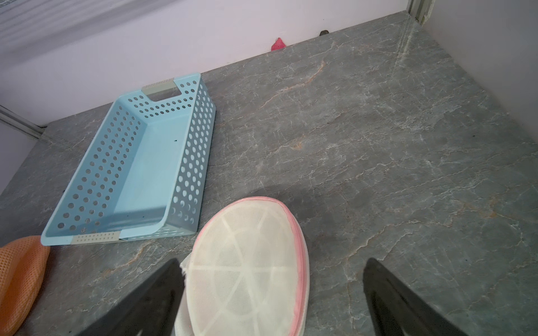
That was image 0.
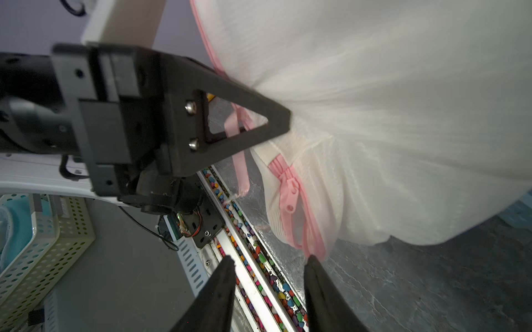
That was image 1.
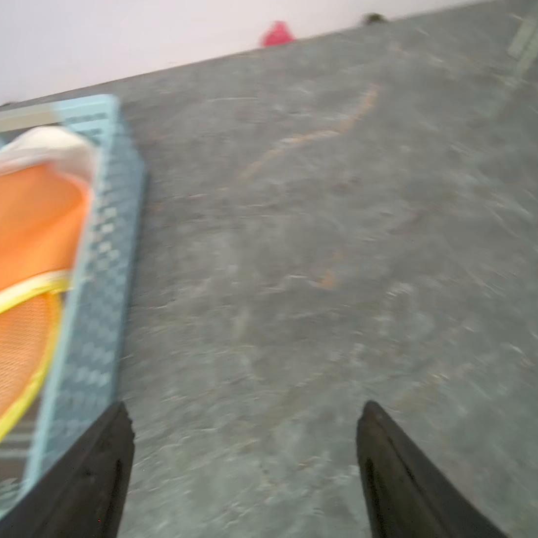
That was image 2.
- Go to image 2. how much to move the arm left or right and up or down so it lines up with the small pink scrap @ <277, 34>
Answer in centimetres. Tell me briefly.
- Move 4.1 centimeters right and 11.3 centimeters up to align with the small pink scrap @ <277, 34>.
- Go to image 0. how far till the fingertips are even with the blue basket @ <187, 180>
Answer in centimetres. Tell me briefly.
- About 18.5 centimeters along the axis.
